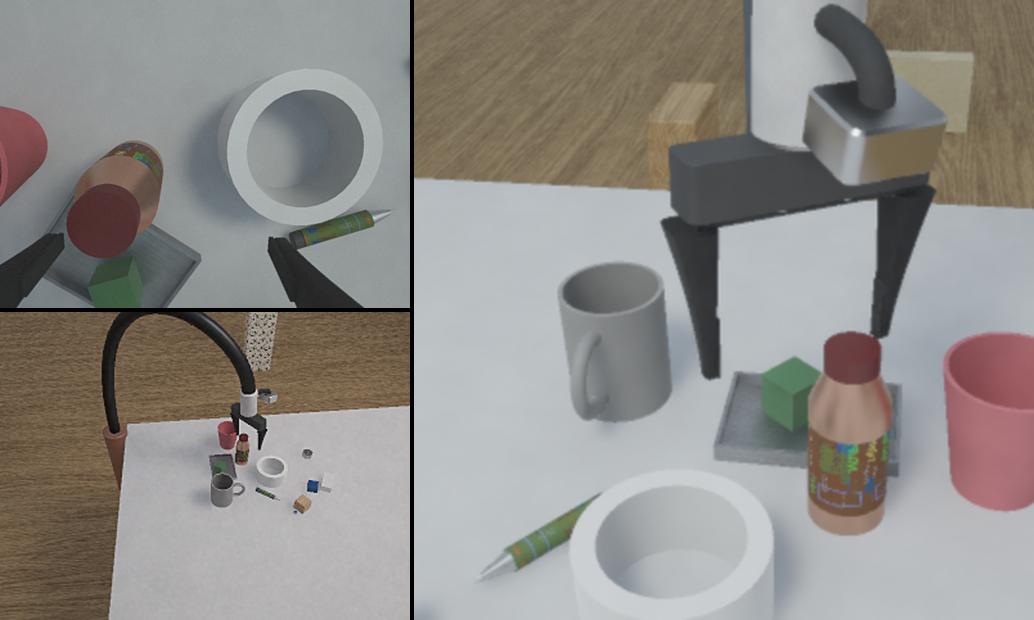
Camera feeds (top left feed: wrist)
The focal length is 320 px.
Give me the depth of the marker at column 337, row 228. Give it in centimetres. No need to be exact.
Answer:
That's 25 centimetres.
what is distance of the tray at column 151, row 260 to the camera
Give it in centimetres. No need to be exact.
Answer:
That's 26 centimetres.
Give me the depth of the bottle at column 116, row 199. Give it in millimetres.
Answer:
Maybe 132 millimetres.
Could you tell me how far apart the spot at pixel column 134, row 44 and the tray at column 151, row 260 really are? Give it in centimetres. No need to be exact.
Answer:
My estimate is 17 centimetres.
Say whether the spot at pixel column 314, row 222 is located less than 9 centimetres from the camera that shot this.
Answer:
no
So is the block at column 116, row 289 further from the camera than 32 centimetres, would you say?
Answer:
no
